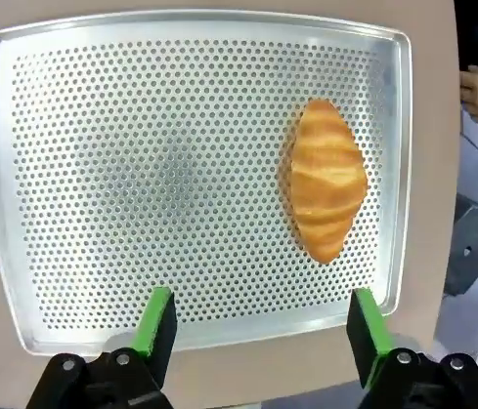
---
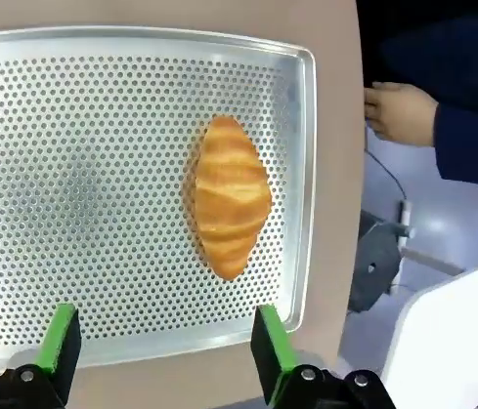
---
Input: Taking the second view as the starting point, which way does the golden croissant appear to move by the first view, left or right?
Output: right
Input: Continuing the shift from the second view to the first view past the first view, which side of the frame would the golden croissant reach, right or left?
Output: right
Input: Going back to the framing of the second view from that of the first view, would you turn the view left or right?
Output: right
